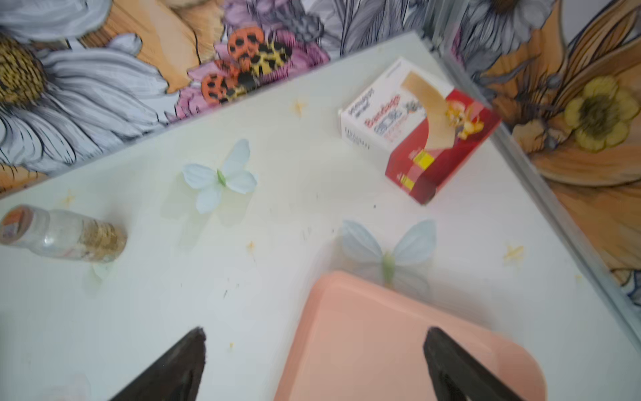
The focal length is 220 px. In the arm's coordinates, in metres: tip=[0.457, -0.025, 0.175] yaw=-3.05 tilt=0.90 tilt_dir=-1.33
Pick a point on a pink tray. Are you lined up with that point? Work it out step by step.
Pink tray: pixel (381, 347)
Spot straight below the gripper: (343, 325)
Gap right in the image ~ 0.037 m
Gap up in the image ~ -0.017 m
Image right, in the arm's axes = (cos(yaw), sin(yaw)) = (cos(-3.05), sin(-3.05)) = (-0.996, -0.091)
Image up, in the arm's axes = (-sin(yaw), cos(yaw)) = (0.091, -0.996)
Move = gap right * image right + gap up * image up = 0.037 * (-0.996, -0.091) + (-0.017) * (0.091, -0.996) = (-0.038, 0.014) m
Goal = tip + move = (0.457, -0.025) + (-0.038, 0.014) = (0.419, -0.011) m
Length of the move = sqrt((-0.038)**2 + 0.014**2) = 0.040 m
Lined up (within 0.02 m)? 0.040 >= 0.02, so no
